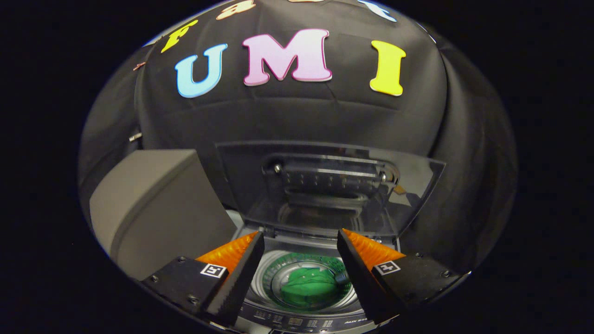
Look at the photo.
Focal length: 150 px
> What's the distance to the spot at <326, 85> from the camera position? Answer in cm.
54.9cm.
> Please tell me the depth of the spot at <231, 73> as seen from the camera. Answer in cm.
53.6cm.
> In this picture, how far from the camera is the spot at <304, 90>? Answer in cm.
57.9cm.
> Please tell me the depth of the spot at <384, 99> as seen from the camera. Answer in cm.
53.9cm.
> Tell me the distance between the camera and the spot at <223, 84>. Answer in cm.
57.4cm.
